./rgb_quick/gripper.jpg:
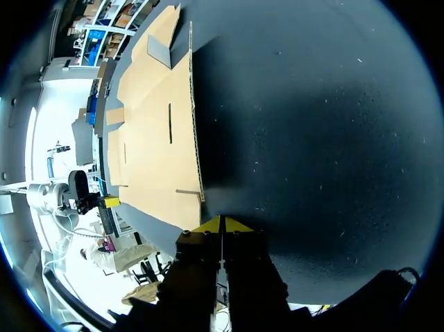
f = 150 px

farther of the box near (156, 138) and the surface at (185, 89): The box near (156, 138).
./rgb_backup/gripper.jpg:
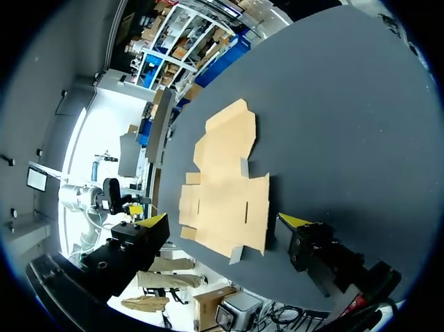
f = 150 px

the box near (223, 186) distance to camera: 0.36 m.
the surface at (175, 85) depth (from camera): 3.13 m.
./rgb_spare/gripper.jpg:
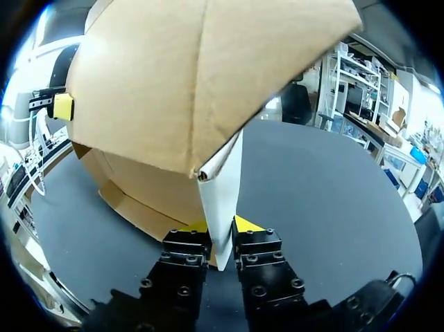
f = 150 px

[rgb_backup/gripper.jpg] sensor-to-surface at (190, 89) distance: 2.06 m.
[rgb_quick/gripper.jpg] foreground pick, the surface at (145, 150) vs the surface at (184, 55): The surface at (184, 55).
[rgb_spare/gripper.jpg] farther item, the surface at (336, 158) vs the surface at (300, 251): The surface at (336, 158).
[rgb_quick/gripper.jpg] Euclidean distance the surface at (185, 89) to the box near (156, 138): 0.07 m.
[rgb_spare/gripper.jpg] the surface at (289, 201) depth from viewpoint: 0.20 m.
